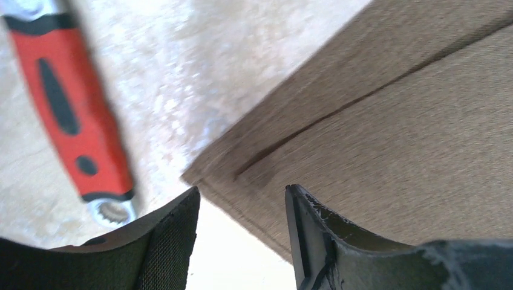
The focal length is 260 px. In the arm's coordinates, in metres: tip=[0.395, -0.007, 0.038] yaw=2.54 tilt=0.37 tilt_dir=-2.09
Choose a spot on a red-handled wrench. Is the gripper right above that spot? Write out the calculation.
Red-handled wrench: at (63, 81)
Going straight down, the gripper lands at: (249, 168)
Offset right in the picture ≈ -0.090 m
Offset up in the picture ≈ 0.061 m
Picture right, in the arm's axes = (cos(yaw), sin(yaw)) = (cos(2.54), sin(2.54)) = (-0.824, 0.566)
Picture up, in the arm's axes = (-sin(yaw), cos(yaw)) = (-0.566, -0.824)
Move = offset right · picture right + offset up · picture up = -0.090 · (-0.824, 0.566) + 0.061 · (-0.566, -0.824) = (0.040, -0.101) m
New position = tip + move = (0.395, -0.007) + (0.040, -0.101) = (0.435, -0.108) m
Length of the move = √(0.040² + (-0.101)²) = 0.109 m
Lined up (within 0.02 m)? 0.109 ≥ 0.02, so no
